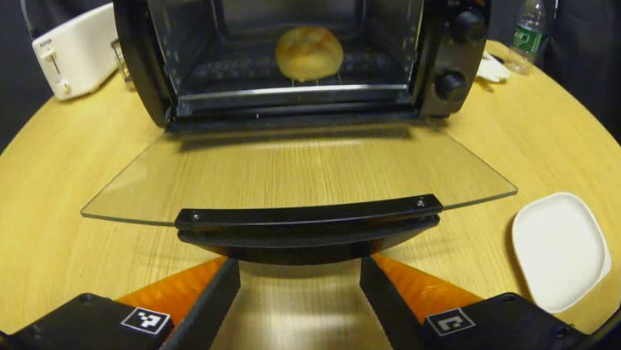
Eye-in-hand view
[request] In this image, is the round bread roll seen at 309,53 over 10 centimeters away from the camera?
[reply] Yep.
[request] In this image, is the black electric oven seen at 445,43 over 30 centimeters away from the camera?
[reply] Nope.
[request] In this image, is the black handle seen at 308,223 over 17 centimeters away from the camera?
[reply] Nope.
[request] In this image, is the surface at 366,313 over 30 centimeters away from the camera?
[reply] Nope.
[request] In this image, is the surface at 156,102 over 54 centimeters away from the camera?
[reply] Nope.
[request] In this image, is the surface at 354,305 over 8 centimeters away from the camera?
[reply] Yep.
